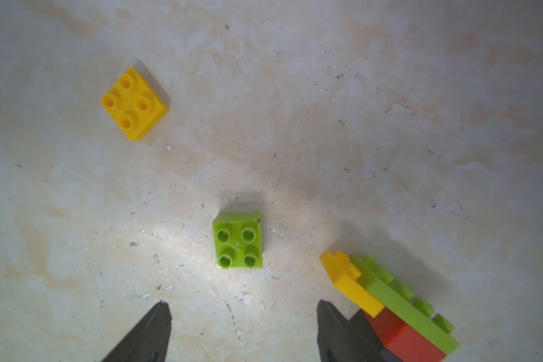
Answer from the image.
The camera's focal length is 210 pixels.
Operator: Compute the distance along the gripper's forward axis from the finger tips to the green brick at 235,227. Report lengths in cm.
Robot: ~4.9 cm
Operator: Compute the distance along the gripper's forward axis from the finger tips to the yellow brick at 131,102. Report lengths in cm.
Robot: ~8.2 cm
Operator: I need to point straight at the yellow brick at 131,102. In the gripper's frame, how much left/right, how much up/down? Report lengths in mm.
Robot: left by 76 mm, then up by 75 mm
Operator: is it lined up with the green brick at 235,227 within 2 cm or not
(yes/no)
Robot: yes
